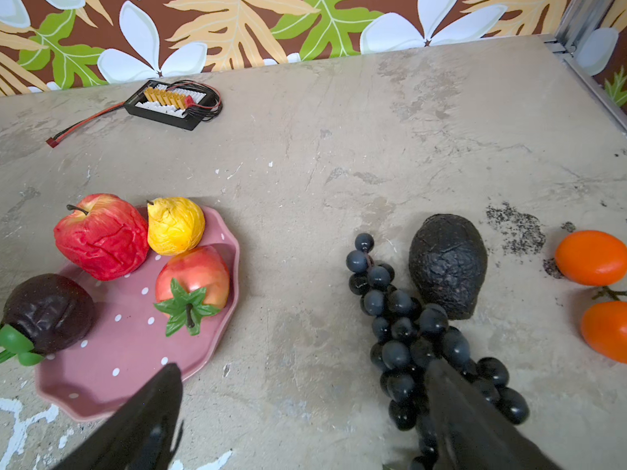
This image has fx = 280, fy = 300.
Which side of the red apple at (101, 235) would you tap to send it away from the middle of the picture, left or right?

right

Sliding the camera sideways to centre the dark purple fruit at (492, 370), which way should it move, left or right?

right

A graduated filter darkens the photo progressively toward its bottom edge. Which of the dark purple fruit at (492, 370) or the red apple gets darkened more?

the dark purple fruit

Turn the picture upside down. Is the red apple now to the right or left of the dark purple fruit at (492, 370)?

right

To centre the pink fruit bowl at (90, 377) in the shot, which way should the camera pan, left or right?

left

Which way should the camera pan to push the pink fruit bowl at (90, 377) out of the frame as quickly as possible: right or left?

right

